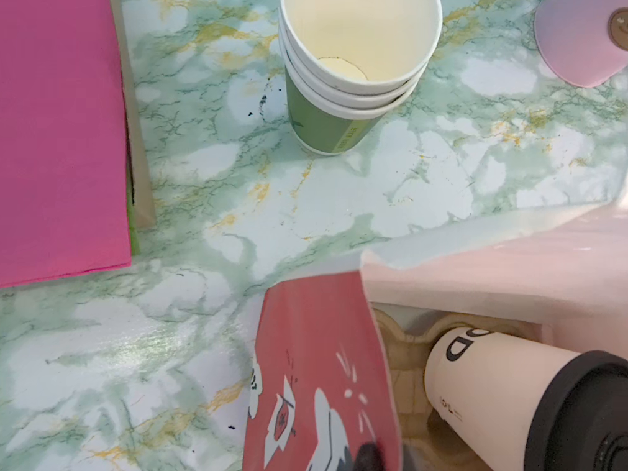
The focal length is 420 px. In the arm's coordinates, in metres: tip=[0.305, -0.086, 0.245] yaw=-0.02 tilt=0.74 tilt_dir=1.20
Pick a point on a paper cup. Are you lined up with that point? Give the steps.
Paper cup: pixel (361, 5)
Going straight down, the gripper lands at: (281, 372)
Gap right in the picture ≈ 0.028 m
Gap up in the picture ≈ 0.210 m
Picture right, in the arm's axes = (cos(yaw), sin(yaw)) = (cos(-0.02), sin(-0.02)) = (1.000, -0.020)
Picture up, in the arm's axes = (-sin(yaw), cos(yaw)) = (0.020, 1.000)
Move = gap right × picture right + gap up × picture up = 0.028 × (1.000, -0.020) + 0.210 × (0.020, 1.000) = (0.032, 0.209) m
Goal = tip + move = (0.305, -0.086) + (0.032, 0.209) = (0.337, 0.123) m
Distance to move = √(0.032² + 0.209²) = 0.211 m
Lined up (within 0.02 m)? 0.211 ≥ 0.02, so no
